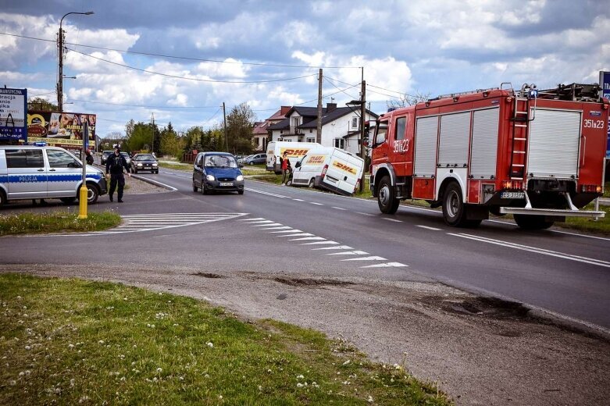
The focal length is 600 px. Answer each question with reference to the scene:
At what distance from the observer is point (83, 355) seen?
4801 mm

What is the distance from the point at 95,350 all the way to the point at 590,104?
44.1 ft

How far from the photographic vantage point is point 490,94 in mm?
14633

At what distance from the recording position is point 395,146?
1895 cm

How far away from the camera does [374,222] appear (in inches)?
672

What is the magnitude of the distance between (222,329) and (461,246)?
775 centimetres

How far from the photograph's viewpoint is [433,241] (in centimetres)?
1306

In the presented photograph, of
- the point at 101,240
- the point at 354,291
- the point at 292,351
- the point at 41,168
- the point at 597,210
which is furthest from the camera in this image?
the point at 41,168

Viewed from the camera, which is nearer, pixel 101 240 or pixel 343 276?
pixel 343 276

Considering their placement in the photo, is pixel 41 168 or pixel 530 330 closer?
pixel 530 330

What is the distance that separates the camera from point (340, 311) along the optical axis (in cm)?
687

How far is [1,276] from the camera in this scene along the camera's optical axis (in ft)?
26.6

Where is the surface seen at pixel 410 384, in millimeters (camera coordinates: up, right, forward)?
(-1317, 765, 4387)

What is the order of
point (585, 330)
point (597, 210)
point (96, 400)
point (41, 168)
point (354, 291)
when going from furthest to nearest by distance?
1. point (41, 168)
2. point (597, 210)
3. point (354, 291)
4. point (585, 330)
5. point (96, 400)

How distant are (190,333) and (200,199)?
20.3 meters

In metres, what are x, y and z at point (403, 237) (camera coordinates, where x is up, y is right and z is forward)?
(-0.79, 2.23, 13.72)

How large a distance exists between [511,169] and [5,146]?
16.6m

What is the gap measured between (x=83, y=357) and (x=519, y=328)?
4.28 metres

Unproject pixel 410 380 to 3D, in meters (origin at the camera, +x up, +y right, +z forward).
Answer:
(-1.30, 0.77, 4.44)

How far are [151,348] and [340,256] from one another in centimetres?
629

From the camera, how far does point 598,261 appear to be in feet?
34.4

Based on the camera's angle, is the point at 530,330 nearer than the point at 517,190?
Yes

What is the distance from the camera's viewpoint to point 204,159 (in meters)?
29.0
